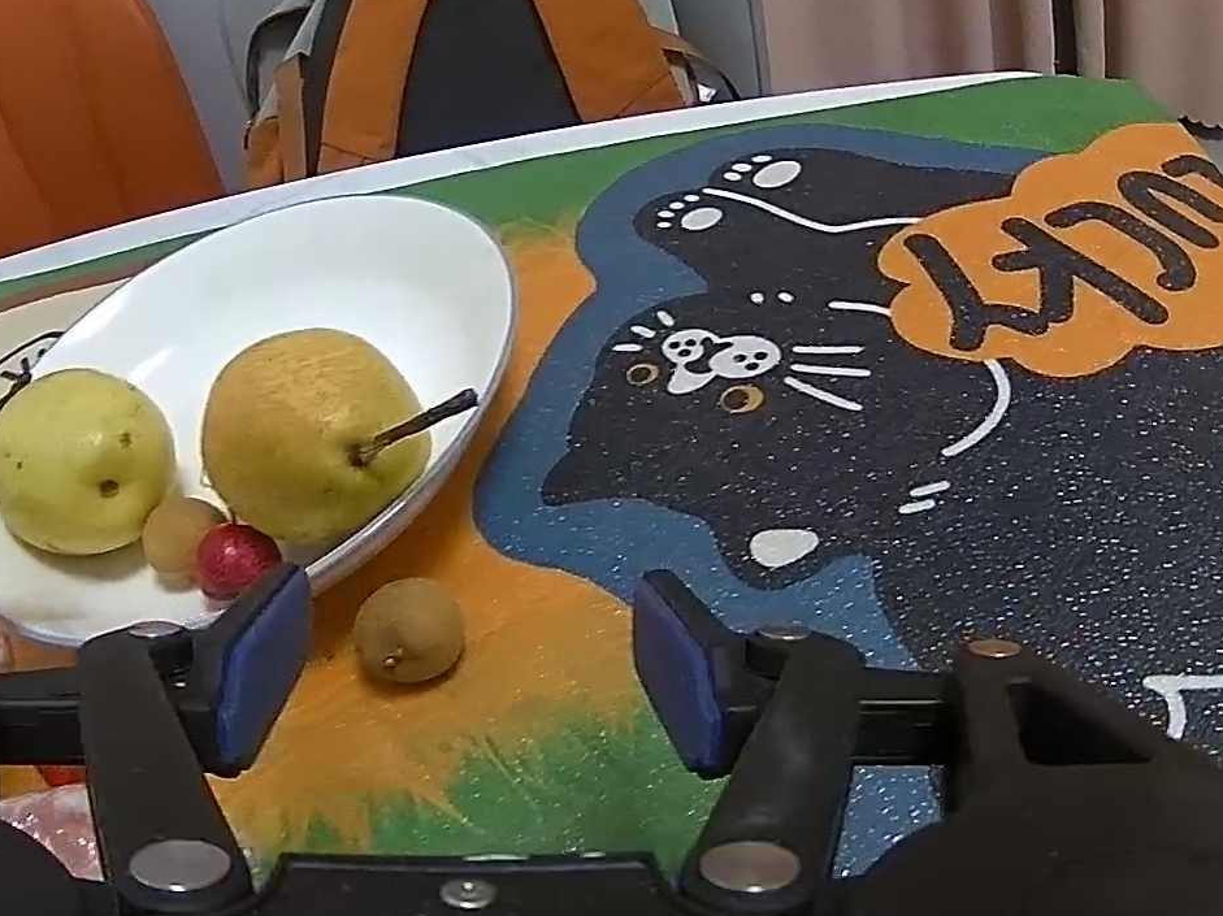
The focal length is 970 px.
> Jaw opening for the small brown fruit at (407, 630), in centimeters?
Around 2.7cm.
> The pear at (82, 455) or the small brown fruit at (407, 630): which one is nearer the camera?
The small brown fruit.
